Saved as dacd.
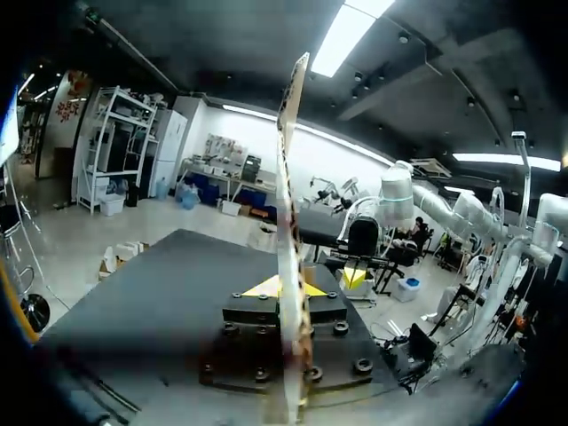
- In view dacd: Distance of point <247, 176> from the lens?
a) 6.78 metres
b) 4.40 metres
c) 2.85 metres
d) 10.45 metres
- b
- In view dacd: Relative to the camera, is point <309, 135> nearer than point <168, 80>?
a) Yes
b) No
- b
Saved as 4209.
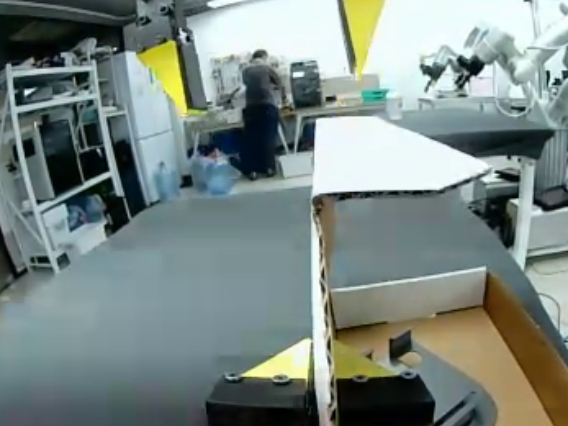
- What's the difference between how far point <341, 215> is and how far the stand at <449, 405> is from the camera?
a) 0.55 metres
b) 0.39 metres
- b
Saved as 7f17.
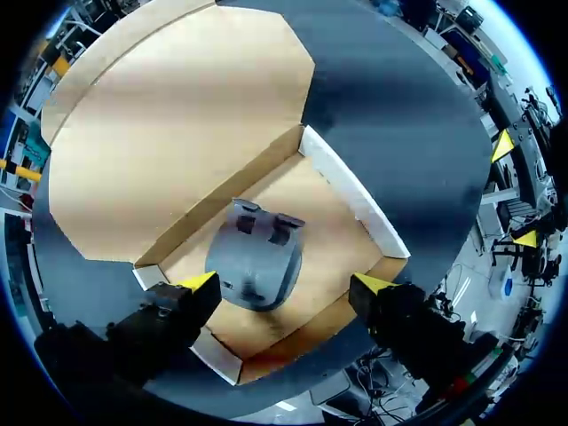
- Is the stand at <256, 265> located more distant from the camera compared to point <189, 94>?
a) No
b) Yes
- b
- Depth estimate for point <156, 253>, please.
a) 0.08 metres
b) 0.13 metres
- b
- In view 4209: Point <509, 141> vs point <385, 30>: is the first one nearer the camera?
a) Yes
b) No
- a
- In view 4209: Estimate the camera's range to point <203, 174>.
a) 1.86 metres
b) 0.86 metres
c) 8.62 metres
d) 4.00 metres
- d
